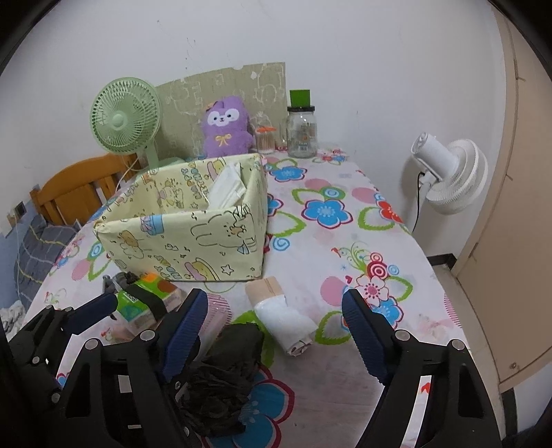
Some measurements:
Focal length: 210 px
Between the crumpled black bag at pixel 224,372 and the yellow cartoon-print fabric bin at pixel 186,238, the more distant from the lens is the yellow cartoon-print fabric bin.
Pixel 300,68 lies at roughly 48.2cm from the camera.
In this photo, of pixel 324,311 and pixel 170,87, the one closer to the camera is pixel 324,311.
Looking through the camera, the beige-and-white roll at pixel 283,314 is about 18.2cm away.
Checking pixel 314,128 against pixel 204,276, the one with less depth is pixel 204,276.
